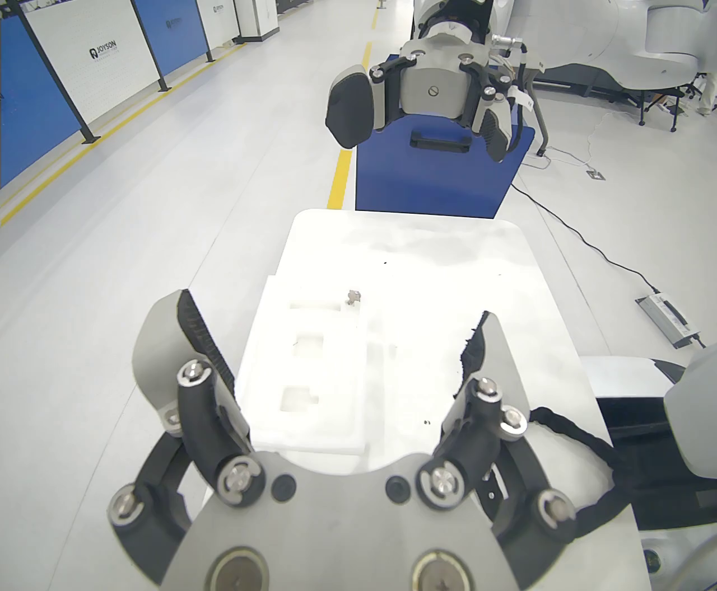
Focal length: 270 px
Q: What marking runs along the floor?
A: Yellow lines run along the floor.
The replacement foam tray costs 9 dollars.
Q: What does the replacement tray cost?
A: 9 dollars
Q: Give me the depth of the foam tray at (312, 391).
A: around 41 cm
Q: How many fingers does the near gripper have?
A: The near gripper has two fingers.
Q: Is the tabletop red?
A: No, it's white.
